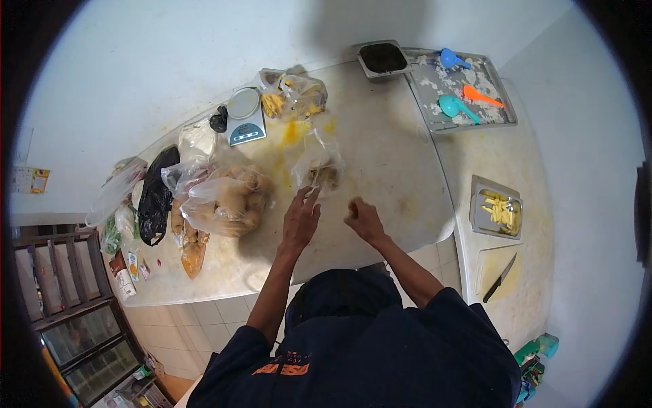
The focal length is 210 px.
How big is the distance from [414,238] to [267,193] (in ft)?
1.703

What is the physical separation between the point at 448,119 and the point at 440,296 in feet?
2.201

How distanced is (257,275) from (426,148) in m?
0.748

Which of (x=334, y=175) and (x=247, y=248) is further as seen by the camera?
(x=247, y=248)

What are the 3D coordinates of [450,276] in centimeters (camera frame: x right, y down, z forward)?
(95.4, 50.5, 142.2)

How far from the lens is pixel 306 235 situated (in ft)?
1.519

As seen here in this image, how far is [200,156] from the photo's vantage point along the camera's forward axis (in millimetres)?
670

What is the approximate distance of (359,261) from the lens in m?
0.652

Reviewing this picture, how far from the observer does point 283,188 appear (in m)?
0.699

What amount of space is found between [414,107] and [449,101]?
17.0cm

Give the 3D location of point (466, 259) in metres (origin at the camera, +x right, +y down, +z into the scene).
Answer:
(0.532, 0.183, 0.676)

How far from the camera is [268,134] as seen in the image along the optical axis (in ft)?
2.280

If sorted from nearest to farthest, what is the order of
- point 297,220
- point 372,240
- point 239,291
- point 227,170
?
point 297,220, point 372,240, point 227,170, point 239,291

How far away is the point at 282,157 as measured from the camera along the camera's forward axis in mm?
697

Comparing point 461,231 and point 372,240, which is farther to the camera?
point 461,231

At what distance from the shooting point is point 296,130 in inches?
27.22

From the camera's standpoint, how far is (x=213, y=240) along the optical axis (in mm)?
694

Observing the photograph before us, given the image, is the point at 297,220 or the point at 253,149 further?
the point at 253,149

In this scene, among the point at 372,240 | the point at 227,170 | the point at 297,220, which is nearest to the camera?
the point at 297,220

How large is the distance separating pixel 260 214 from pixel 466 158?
795 millimetres

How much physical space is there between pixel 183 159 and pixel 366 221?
729mm

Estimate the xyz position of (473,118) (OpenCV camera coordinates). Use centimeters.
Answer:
(56.2, -37.3, 62.1)

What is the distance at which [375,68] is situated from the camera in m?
0.624
